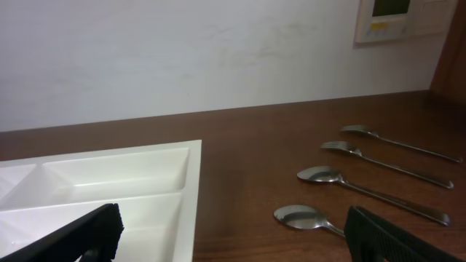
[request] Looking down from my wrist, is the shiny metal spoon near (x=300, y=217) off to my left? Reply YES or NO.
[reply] NO
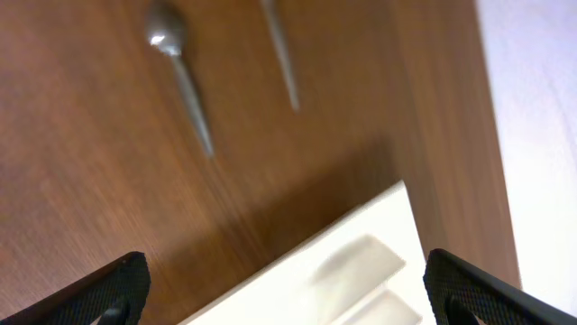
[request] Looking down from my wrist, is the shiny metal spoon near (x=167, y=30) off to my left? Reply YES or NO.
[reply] YES
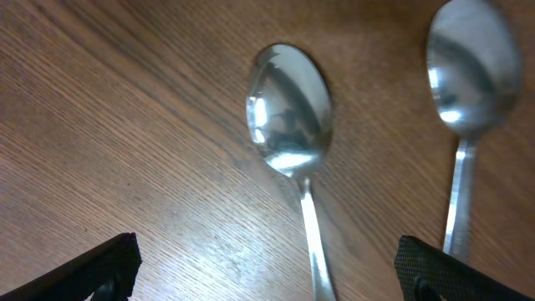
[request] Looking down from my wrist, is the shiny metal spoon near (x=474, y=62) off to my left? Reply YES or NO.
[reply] NO
